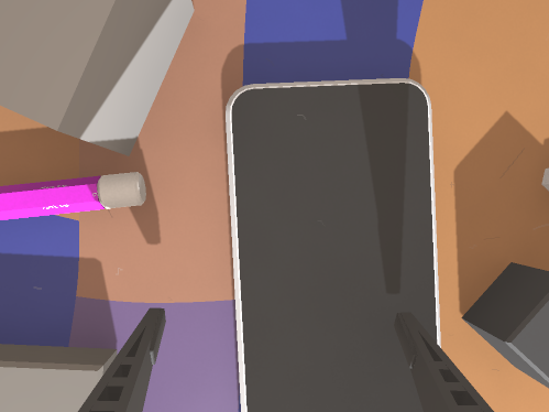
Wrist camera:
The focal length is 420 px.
Q: Of the two, the block near [544, 326] and the surface at [445, 67], which one is farther back?
Options: the surface at [445, 67] | the block near [544, 326]
A: the surface at [445, 67]
Q: Not the pixel distance, the real one: how far is the phone near [332, 272] from the block near [544, 326]?
Options: 3.7cm | 2.2cm | 6.2cm
A: 6.2cm
Q: Tell me how far into the scene the phone near [332, 272] sits, measured from the camera.
Options: 13.7cm | 9.7cm
A: 13.7cm
